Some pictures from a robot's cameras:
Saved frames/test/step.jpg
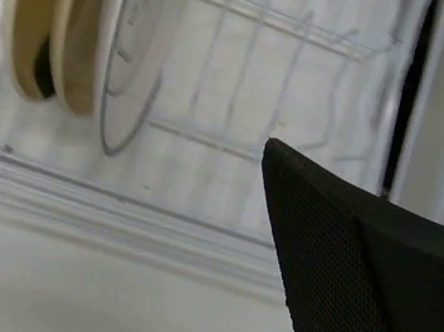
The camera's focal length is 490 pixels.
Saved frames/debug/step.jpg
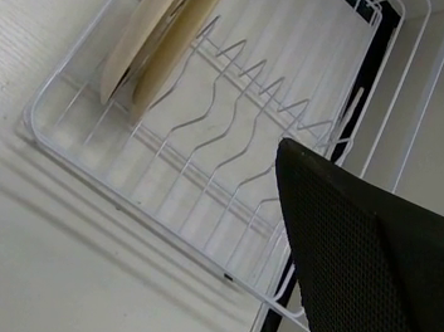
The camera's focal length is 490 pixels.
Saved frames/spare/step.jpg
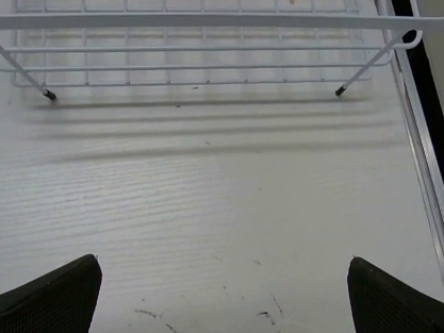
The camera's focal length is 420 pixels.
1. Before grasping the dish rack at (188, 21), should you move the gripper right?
no
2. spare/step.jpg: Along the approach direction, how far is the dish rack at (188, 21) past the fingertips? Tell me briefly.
About 5.6 inches.
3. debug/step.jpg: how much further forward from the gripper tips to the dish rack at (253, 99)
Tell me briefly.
Looks like 9.7 inches.
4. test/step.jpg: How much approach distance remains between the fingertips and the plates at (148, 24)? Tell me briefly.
Something like 6.3 inches.
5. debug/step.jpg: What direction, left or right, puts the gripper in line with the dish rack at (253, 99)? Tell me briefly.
From what I can see, right.
